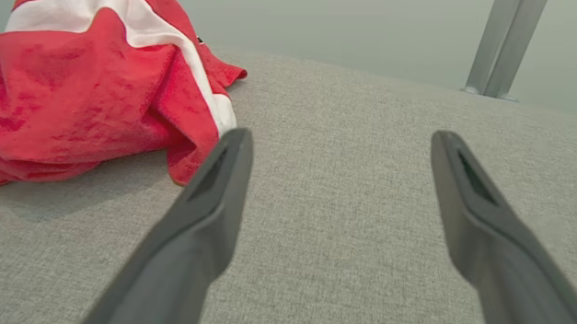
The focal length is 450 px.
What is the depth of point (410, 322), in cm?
21.9
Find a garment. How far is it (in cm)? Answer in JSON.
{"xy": [100, 90], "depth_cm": 23.9}
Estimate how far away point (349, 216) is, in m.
0.271
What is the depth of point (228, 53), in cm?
45.9
